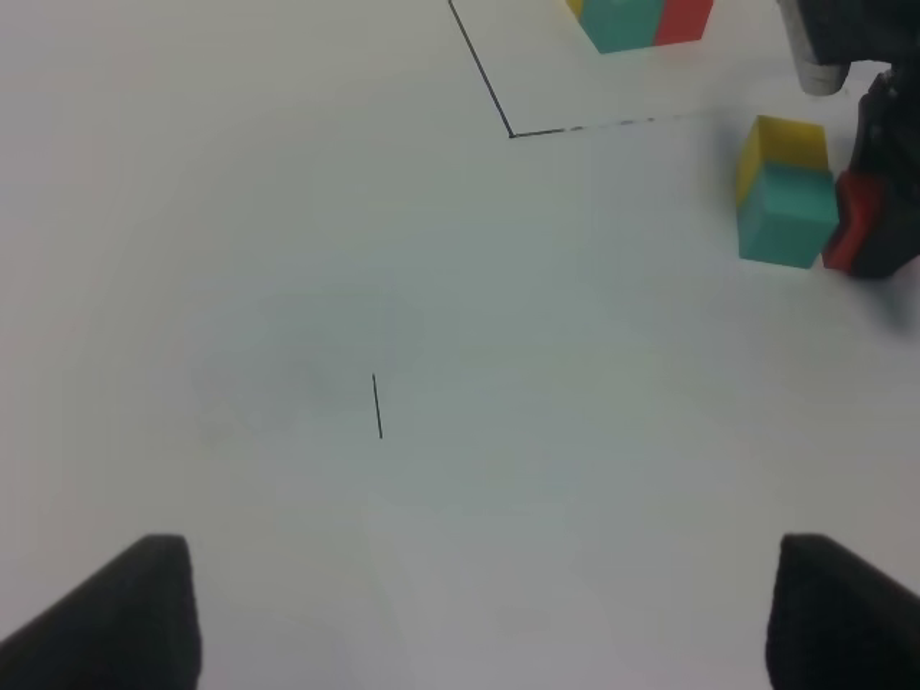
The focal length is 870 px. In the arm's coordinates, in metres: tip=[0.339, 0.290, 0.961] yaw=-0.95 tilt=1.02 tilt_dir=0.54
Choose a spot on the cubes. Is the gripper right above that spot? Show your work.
Cubes: at (787, 216)
Going straight down, the gripper lands: below the image
Error right in the image ≈ 0.193 m
Error up in the image ≈ 0.275 m
Image right, in the arm's axes = (cos(yaw), sin(yaw)) = (cos(-0.95), sin(-0.95)) = (0.582, -0.813)
Image up, in the arm's axes = (-sin(yaw), cos(yaw)) = (0.813, 0.582)
Move = error right × image right + error up × image up = 0.193 × (0.582, -0.813) + 0.275 × (0.813, 0.582) = (0.336, 0.003) m
New position = tip + move = (0.339, 0.290) + (0.336, 0.003) = (0.675, 0.293) m
Length of the move = √(0.336² + 0.003²) = 0.336 m
Lined up (within 0.02 m)? 0.336 ≥ 0.02, so no
